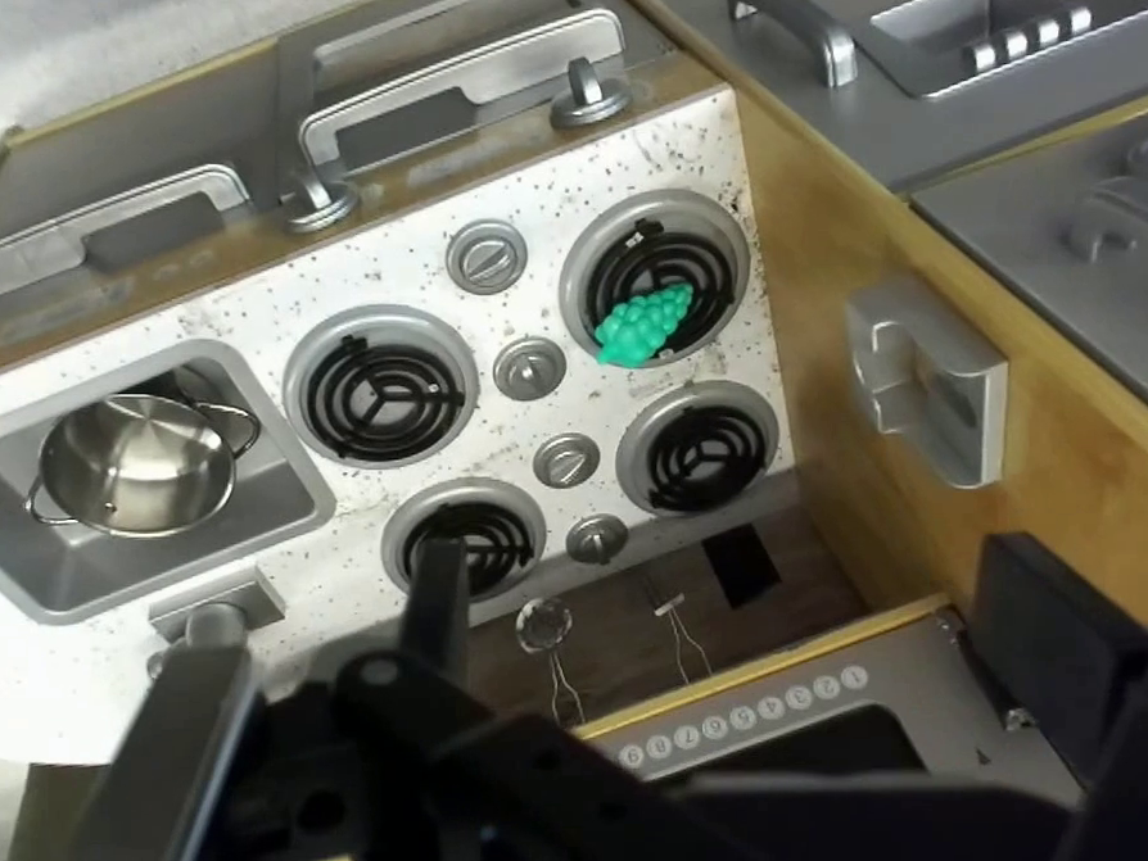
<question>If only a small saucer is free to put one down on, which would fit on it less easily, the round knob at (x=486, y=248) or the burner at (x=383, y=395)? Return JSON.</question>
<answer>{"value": "the burner"}</answer>
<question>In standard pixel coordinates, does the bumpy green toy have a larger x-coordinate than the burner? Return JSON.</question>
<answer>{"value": "yes"}</answer>
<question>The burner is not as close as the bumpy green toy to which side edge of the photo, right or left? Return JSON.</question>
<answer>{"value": "right"}</answer>
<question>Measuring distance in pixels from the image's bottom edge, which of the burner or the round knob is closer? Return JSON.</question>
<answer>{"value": "the burner"}</answer>
